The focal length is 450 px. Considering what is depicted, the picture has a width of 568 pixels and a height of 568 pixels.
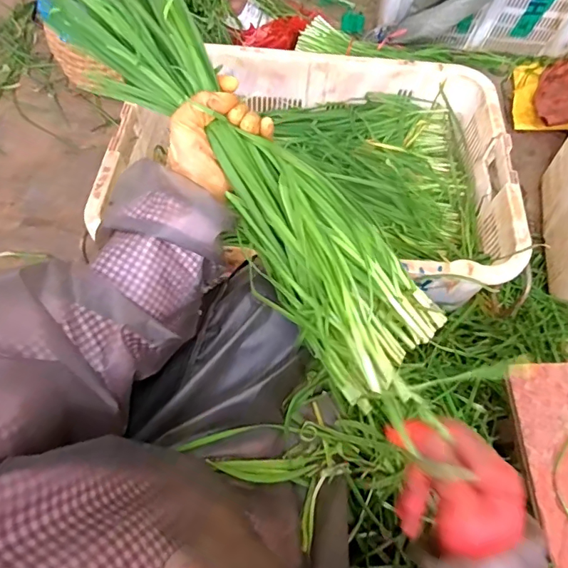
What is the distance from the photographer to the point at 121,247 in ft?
1.287

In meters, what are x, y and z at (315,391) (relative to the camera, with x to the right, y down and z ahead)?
(0.036, 0.121, 0.529)

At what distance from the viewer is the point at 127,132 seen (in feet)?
2.525

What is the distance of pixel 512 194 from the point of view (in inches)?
28.24

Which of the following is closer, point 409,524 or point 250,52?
point 409,524

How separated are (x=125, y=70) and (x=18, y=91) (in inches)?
40.31

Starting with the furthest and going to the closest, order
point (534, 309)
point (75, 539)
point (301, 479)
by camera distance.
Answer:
point (534, 309) > point (301, 479) > point (75, 539)

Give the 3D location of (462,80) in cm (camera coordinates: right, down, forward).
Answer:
(34.5, -39.6, 85.6)

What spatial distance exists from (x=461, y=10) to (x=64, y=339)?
123.2cm

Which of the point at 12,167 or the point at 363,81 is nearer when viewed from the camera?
the point at 363,81

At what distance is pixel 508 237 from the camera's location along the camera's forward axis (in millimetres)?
708

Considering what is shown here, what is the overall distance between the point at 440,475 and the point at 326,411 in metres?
0.210

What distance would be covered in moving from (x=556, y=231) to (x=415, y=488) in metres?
0.931

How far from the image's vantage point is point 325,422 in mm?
529

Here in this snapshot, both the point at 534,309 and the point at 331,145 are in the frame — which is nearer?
the point at 331,145

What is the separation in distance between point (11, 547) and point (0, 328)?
0.154 metres

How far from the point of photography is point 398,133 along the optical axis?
2.894ft

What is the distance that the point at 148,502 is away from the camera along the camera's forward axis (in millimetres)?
294

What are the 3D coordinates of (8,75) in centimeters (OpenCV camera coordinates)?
(-75.2, -57.3, 121.3)

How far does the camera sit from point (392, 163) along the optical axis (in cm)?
83.9

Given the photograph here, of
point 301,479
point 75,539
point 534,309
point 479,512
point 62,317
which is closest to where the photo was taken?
point 75,539

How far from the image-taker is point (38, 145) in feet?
3.779

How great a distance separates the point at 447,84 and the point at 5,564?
95.0cm
